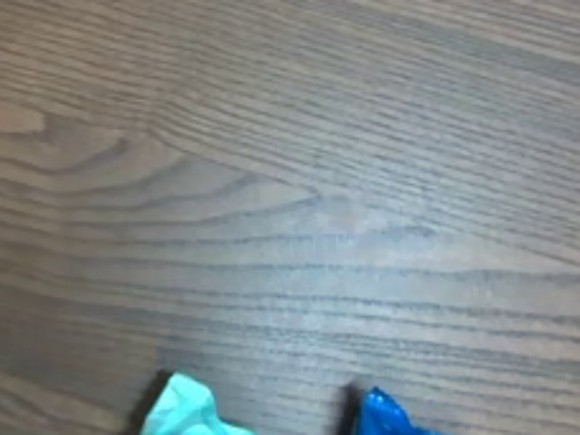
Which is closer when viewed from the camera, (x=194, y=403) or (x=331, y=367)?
(x=194, y=403)

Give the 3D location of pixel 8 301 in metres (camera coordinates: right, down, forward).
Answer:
(-0.132, 0.039, 0.372)

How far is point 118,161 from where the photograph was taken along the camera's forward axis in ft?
1.265

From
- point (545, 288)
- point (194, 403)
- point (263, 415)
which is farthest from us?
point (545, 288)

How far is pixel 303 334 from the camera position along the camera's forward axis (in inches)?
15.53

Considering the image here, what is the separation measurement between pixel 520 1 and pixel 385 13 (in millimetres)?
63

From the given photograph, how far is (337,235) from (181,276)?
75mm

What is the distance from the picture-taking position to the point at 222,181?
0.393 metres

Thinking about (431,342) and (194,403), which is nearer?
(194,403)

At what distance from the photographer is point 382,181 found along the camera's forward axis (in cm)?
40.6

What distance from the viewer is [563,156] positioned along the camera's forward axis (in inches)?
16.56

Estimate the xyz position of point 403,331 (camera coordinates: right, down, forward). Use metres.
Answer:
(0.051, 0.054, 0.402)

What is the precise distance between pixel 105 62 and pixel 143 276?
4.03 inches

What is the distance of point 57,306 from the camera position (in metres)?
0.376

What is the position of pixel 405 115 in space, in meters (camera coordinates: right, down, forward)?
(0.051, -0.047, 0.410)

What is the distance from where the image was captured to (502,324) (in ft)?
1.346

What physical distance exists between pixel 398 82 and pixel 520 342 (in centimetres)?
13.4

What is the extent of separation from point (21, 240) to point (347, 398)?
0.170m

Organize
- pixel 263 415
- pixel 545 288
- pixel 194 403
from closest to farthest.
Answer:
pixel 194 403 → pixel 263 415 → pixel 545 288

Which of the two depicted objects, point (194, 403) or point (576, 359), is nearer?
point (194, 403)

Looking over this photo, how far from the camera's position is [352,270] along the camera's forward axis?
1.313ft

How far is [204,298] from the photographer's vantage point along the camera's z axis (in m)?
0.388

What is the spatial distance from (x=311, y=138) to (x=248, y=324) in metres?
0.092
